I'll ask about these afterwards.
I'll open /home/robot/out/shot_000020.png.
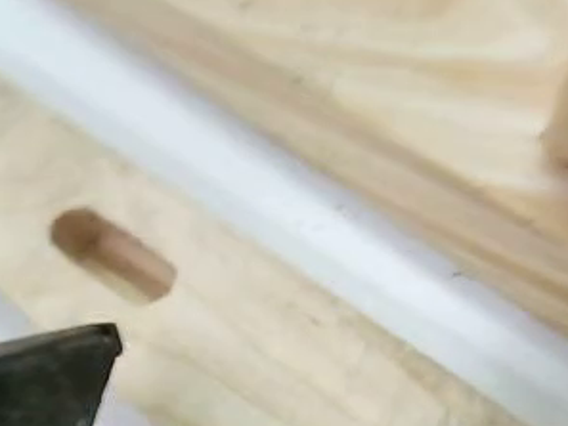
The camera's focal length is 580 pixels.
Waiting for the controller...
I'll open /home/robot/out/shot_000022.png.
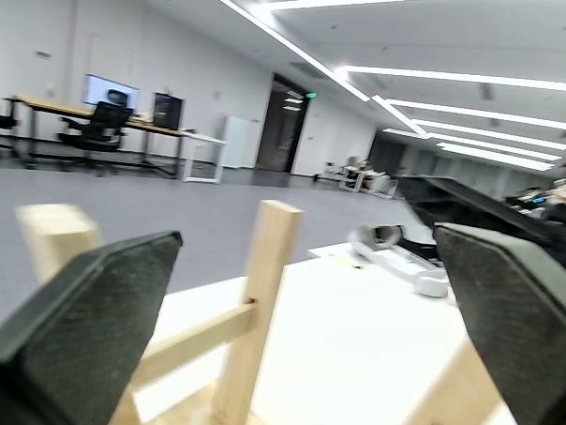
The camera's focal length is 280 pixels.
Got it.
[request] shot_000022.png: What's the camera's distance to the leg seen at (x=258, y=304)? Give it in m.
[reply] 0.227 m
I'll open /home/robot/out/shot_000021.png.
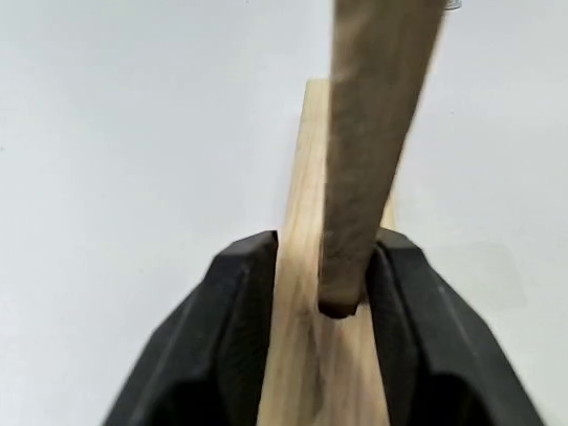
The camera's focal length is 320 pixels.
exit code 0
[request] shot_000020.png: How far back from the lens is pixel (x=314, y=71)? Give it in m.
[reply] 0.149 m
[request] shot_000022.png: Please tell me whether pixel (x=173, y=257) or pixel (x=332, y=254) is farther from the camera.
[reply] Pixel (x=332, y=254)
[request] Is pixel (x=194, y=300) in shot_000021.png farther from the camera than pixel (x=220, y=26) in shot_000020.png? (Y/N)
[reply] N
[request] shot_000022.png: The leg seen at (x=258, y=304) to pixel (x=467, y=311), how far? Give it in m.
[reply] 0.172 m
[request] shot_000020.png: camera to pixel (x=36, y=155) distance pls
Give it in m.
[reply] 0.146 m
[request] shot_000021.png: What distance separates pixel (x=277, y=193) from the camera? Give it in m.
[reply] 0.153 m
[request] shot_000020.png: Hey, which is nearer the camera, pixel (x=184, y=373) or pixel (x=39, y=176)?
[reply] Pixel (x=184, y=373)
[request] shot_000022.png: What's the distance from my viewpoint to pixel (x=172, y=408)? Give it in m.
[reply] 0.255 m
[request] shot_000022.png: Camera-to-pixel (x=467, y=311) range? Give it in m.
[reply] 0.078 m
